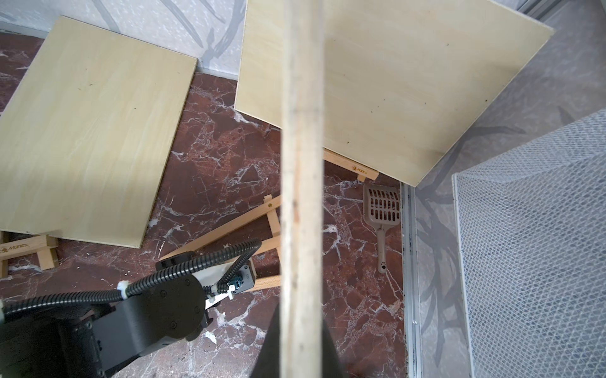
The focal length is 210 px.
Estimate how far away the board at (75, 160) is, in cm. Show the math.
Actual size ≈ 44.3 cm
Opposite edges: (53, 235), (115, 33)
Apparent size = √((115 - 53)² + (235 - 33)²) = 211 px
Distance = focal length · actual size / apparent size = 210 · 44.3 / 211 = 44.1 cm
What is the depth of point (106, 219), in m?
0.416
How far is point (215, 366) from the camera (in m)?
0.395
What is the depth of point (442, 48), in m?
0.336
